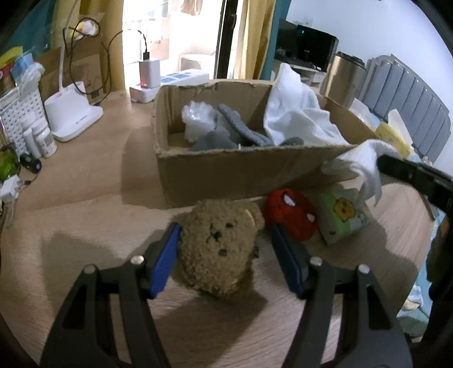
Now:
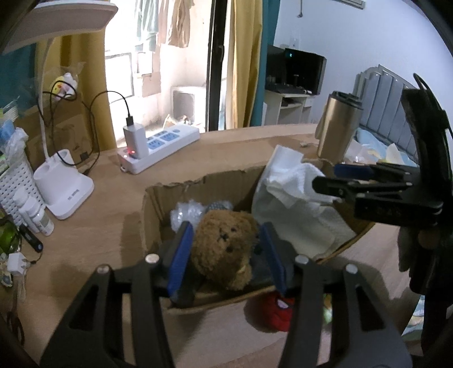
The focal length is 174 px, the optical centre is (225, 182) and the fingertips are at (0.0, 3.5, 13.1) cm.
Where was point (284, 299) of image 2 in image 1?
[291, 196]
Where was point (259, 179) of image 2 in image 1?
[267, 95]
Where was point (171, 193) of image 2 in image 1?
[184, 94]
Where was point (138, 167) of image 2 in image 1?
[149, 96]
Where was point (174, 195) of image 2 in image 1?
[187, 97]
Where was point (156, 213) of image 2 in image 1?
[166, 116]
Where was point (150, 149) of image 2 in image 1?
[162, 83]
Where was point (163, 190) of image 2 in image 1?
[177, 91]
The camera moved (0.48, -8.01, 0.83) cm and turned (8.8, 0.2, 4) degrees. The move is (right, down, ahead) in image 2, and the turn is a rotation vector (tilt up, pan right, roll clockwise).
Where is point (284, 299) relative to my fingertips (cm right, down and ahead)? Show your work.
Match in image 1: (291, 196)
Lens distortion: too large to triangulate
Depth by eye: about 12.8 cm
Right of the camera: about 5.5 cm
Down from the camera: about 10.9 cm
Offset = (right, down, depth) - fingertips = (5.5, 10.9, 12.8) - (0.0, 3.5, 13.1) = (5.5, 7.4, -0.3) cm
Between the fingers? no
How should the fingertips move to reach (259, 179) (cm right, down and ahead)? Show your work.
Match in image 1: (267, 95)
Lens distortion: too large to triangulate
Depth by eye: about 21.0 cm
Right of the camera = (x - centre x) * depth / focal length = (259 - 225) * 21.0 / 174 = 4.1 cm
Down from the camera = (y - centre y) * depth / focal length = (179 - 182) * 21.0 / 174 = -0.4 cm
Offset = (right, down, depth) - fingertips = (4.1, -0.4, 21.0) - (0.0, 3.5, 13.1) = (4.1, -3.9, 7.9) cm
Between the fingers? no
